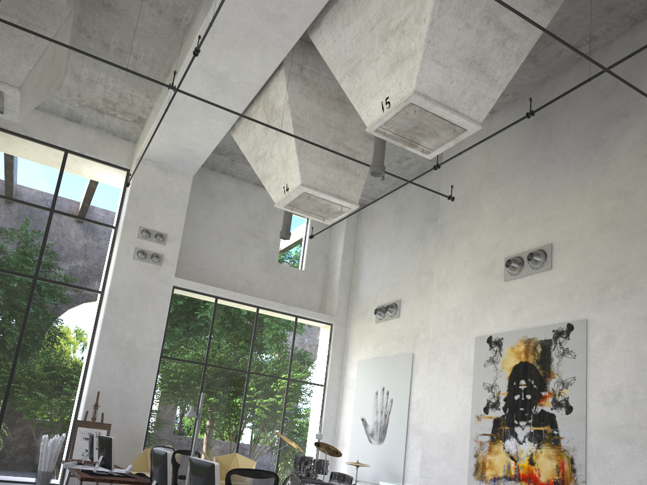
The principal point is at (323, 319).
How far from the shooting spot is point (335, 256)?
1639cm

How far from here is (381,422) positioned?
43.6 ft

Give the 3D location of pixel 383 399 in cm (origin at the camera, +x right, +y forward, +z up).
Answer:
(146, 1342, -193)

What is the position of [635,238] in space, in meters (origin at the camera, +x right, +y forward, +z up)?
(4.54, 8.06, 1.18)

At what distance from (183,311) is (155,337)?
19.5m

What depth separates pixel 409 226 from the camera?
14088 millimetres

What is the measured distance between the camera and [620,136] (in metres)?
8.66

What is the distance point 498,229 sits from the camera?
1060cm

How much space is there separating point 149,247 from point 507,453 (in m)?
9.21

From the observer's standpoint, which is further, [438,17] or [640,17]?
[640,17]

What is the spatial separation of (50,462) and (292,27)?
966 centimetres

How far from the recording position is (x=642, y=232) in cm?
800

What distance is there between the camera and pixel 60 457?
90.7 ft

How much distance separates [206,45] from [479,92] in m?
4.80

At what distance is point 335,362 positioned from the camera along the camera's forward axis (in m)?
15.4

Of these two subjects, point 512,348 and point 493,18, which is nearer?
point 493,18

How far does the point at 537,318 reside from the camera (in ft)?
30.6

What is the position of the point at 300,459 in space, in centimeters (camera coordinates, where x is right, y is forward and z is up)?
(-52, 1240, -312)

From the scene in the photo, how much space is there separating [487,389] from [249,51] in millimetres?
7161

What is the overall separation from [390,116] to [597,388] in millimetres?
4894

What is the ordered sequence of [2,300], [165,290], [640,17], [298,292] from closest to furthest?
[640,17] < [165,290] < [298,292] < [2,300]

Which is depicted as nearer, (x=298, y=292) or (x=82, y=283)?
(x=298, y=292)

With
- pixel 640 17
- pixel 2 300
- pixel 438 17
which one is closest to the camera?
pixel 438 17
